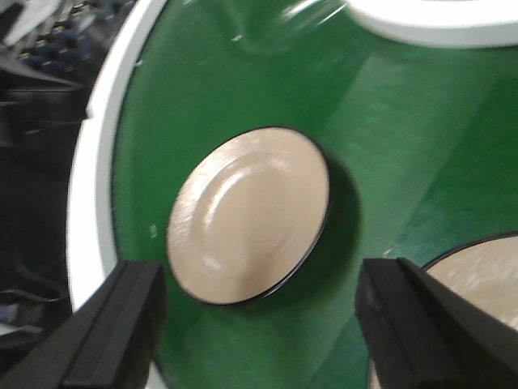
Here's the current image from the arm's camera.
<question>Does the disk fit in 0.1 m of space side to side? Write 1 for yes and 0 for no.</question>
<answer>0</answer>
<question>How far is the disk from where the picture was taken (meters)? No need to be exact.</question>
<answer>0.46 m</answer>
